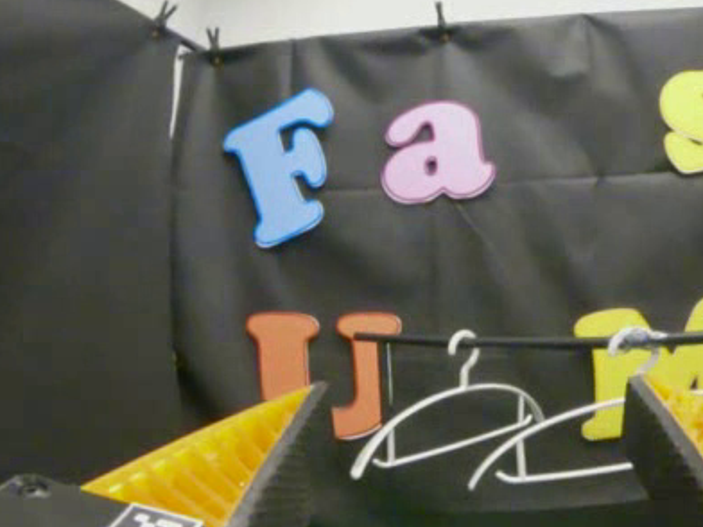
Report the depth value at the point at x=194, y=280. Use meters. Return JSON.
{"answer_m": 1.086}
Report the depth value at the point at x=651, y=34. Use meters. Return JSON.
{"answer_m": 0.913}
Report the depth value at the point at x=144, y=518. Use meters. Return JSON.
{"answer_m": 0.088}
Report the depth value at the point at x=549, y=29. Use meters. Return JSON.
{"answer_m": 0.972}
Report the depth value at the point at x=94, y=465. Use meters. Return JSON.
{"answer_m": 0.851}
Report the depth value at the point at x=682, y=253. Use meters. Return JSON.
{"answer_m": 0.866}
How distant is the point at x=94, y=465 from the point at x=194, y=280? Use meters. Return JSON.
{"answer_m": 0.451}
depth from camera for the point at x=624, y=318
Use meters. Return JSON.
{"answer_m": 0.889}
